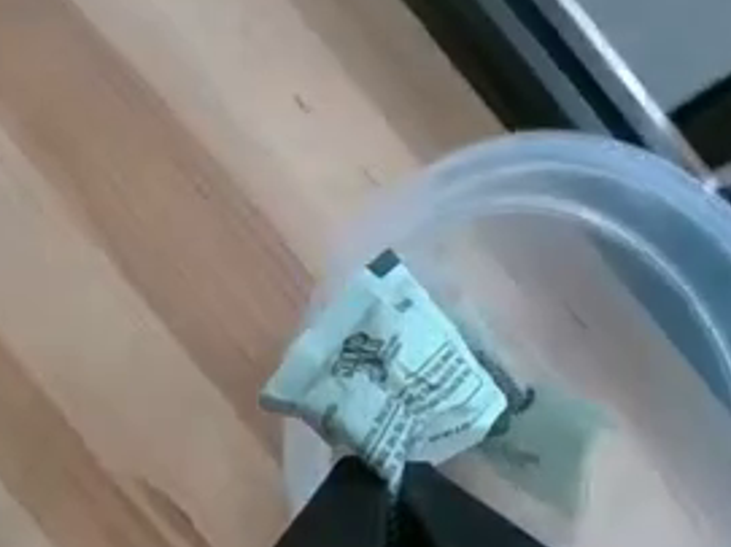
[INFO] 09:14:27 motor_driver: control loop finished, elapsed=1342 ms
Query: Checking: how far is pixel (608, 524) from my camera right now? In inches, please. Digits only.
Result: 7.8
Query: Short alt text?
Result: Gripper holding a small printed packet
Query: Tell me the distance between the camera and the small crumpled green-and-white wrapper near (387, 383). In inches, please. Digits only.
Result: 4.3
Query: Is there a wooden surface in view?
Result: Yes, a wooden surface with light and darker strips is in view.
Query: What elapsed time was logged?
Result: 1342 ms
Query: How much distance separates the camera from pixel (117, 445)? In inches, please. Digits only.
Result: 6.6
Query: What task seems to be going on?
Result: The gripper seems to be moving a small packet into or out of a clear plastic container.
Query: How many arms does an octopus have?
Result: An octopus has eight arms.
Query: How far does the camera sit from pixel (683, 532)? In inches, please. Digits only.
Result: 8.0
